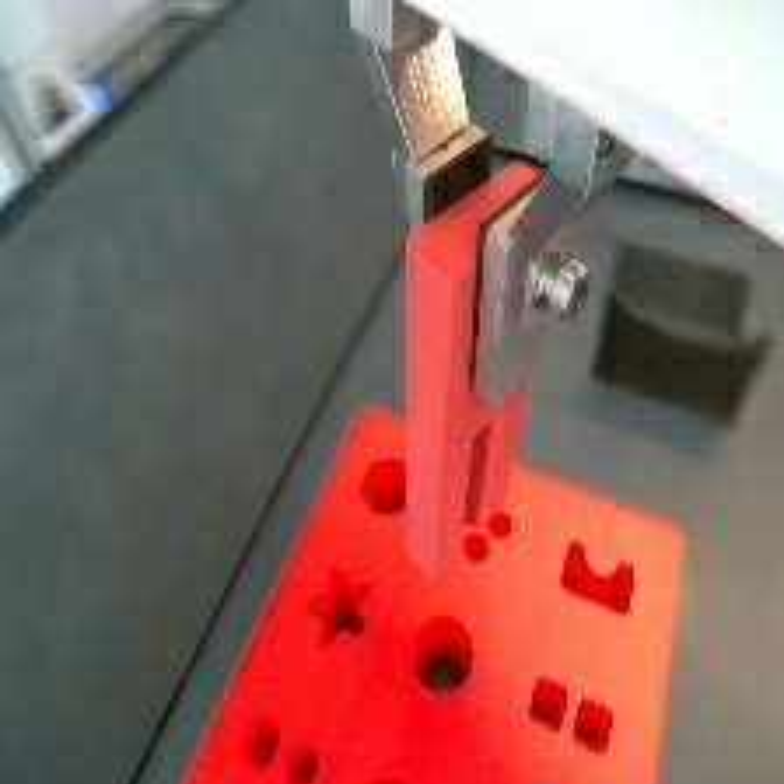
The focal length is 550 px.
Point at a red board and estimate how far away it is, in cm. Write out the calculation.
Location: (327, 715)
Endpoints: (259, 630), (655, 779)
Apparent span = sqrt((655 - 259)^2 + (779 - 630)^2) = 423 px
Actual span: about 22.8 cm
Depth = focal length * actual span / apparent span = 550 * 22.8 / 423 = 29.6 cm
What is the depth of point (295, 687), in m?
0.31
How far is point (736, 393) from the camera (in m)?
0.43
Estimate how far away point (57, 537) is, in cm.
32.1
